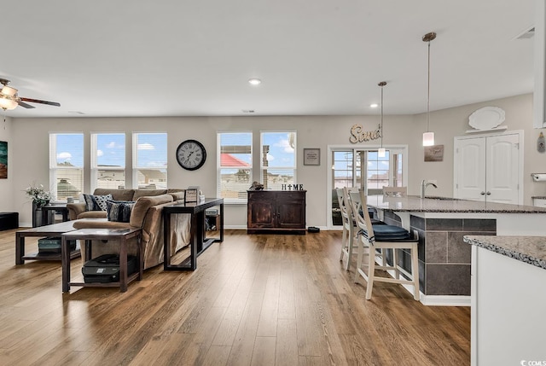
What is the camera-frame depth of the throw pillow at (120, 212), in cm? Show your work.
Edge pixels: (106, 203), (134, 203)
True size parallel to the image plane ≈ 36.2 cm
Apparent size = 134 − 106 = 28 px
Focal length ≈ 270 px
Depth = focal length × true size ÷ apparent size = 270 × 36.2 ÷ 28 = 349.1 cm
